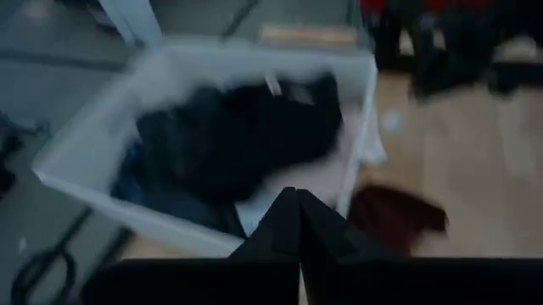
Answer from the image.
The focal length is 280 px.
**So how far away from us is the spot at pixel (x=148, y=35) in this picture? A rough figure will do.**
250 cm

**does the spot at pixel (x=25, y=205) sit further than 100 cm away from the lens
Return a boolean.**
true

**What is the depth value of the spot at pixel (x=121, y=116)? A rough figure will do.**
44 cm

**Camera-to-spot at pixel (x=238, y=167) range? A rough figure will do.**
32 cm

